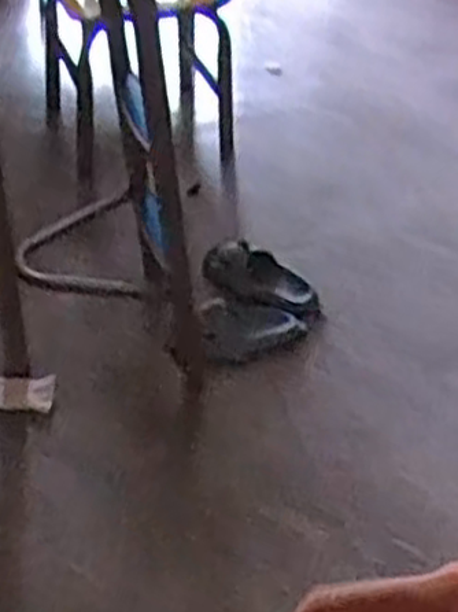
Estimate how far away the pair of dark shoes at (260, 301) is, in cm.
193.0
